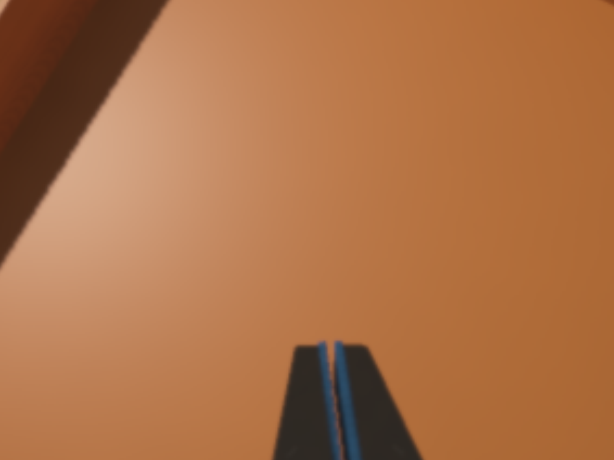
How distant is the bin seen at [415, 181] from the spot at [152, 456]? 12.2cm
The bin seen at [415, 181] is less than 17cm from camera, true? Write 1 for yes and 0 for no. 0
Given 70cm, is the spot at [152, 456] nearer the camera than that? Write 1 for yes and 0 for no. 1
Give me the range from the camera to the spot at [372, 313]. 28.9cm
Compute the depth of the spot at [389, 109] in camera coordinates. 29.2cm
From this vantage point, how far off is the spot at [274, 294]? 29.3cm
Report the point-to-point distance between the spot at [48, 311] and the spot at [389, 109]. 13.2cm
